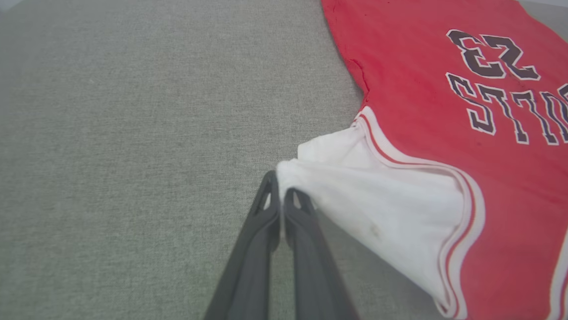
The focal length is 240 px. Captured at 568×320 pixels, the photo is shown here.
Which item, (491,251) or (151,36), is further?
(151,36)

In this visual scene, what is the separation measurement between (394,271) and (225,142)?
0.141 meters

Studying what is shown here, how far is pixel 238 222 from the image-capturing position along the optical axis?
5.99 inches

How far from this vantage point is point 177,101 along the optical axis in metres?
0.195

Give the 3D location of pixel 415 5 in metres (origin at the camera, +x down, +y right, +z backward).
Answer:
(-0.210, 0.178, -0.311)

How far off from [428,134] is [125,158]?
0.225 m

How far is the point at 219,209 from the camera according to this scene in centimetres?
15.5

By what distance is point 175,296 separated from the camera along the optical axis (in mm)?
135

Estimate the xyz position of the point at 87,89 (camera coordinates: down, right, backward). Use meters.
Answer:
(-0.058, -0.163, -0.201)

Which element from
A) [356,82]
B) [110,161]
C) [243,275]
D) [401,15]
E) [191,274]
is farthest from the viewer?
[401,15]

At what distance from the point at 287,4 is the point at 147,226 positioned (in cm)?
28.5

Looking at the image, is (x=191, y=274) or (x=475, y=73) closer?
(x=191, y=274)

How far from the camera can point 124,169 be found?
16.5 cm

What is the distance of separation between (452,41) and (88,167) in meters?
0.369

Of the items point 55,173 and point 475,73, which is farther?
point 475,73

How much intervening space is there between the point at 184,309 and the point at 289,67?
7.84 inches

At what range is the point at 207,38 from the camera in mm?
242

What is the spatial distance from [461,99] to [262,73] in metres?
0.182

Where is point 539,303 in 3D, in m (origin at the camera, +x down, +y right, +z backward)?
(0.088, 0.156, -0.131)

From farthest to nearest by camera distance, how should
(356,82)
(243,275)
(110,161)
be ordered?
(356,82) > (110,161) > (243,275)

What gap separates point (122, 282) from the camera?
13.6 cm

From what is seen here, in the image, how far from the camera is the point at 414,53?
24.0 cm

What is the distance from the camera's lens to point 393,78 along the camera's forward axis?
21.4cm
